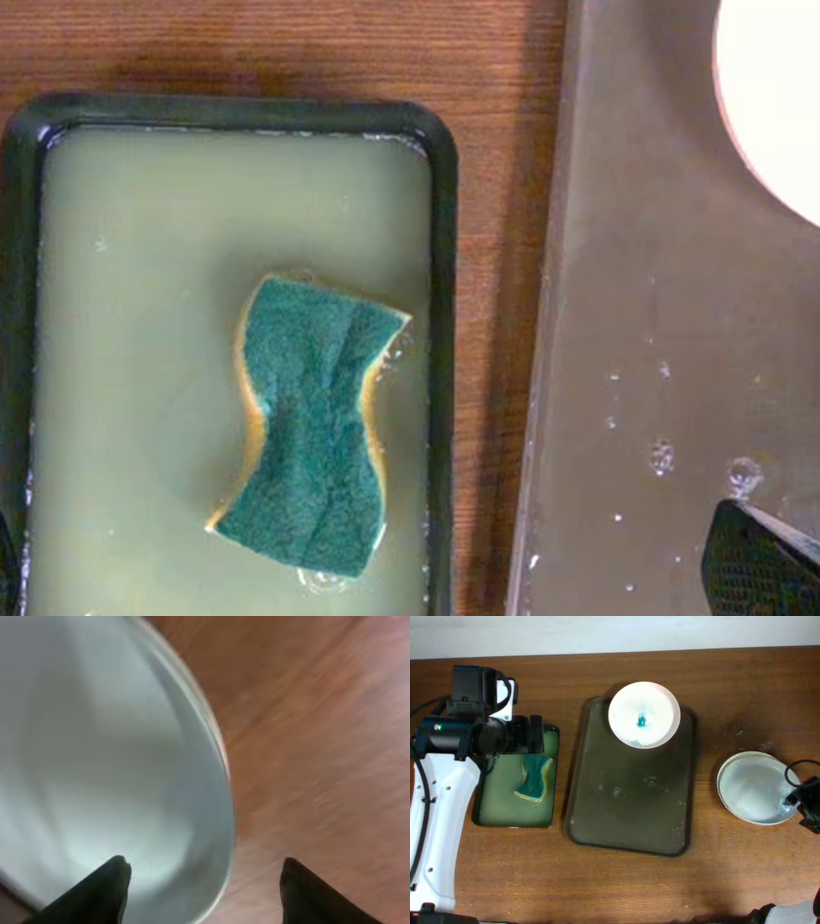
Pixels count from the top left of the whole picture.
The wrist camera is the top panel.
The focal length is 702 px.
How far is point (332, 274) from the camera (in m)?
0.323
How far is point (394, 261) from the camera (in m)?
0.324
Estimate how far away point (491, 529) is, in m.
0.325
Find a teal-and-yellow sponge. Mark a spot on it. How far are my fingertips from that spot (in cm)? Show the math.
Where the fingertips would meet: at (362, 543), depth: about 9.5 cm
Teal-and-yellow sponge: at (306, 425), depth: about 29.9 cm
Ahead = object depth - fingertip depth = 29.9 - 9.5 = 20.4 cm
Right of the fingertips: about -2.6 cm
Down from the fingertips: about 2.1 cm
Distance = sqrt(ahead^2 + right^2 + down^2) = sqrt(20.4^2 + (-2.6)^2 + 2.1^2) = 20.7 cm
